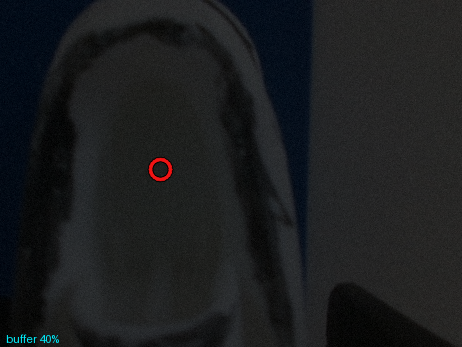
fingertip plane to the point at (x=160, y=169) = 2.8 centimetres
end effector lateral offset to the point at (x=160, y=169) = 0.3 centimetres to the left
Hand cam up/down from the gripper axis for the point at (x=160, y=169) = up
